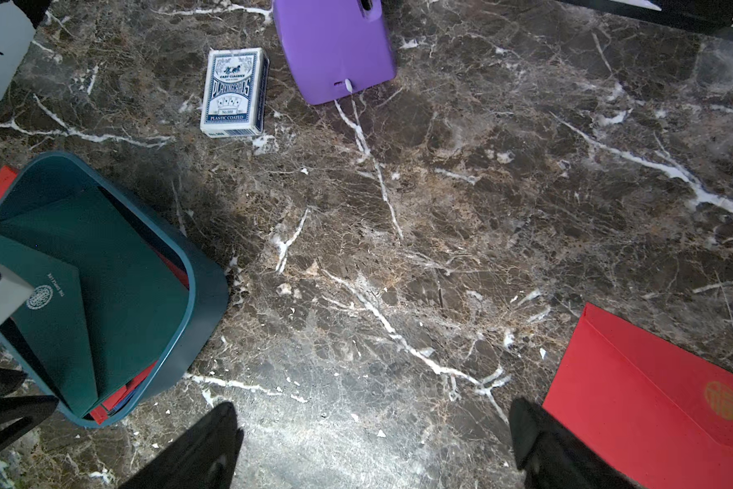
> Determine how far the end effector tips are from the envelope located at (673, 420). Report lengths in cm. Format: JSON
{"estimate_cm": 29.5}
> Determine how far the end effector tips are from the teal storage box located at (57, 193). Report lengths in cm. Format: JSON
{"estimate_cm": 42.1}
